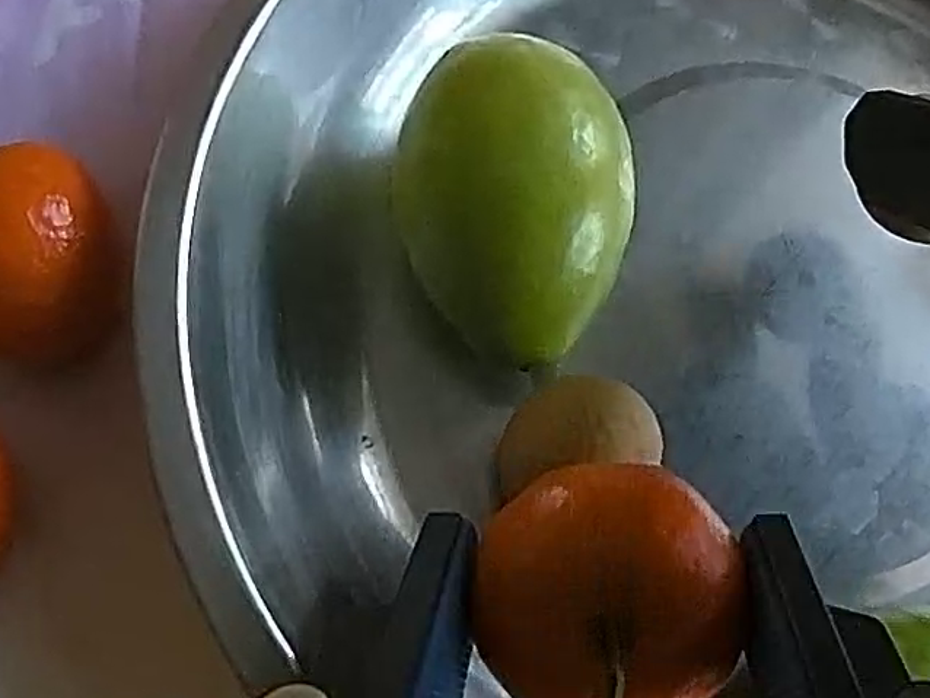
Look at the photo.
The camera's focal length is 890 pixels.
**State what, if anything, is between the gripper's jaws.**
A round, reddish-orange fruit is between the gripper's two dark jaws.

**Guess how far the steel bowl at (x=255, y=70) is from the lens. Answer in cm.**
13.4

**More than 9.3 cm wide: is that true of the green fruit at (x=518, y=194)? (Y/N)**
N

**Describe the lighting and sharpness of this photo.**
The light is soft and rather dim with bright reflections on shiny surfaces, and the image is slightly soft and grainy.

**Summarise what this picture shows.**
A dark two-jawed gripper is at a reddish-orange fruit over a shiny metal dish that holds a green fruit and a round tan object, with more orange fruit on the surface to the left.

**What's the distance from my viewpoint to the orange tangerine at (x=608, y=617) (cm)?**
10.3

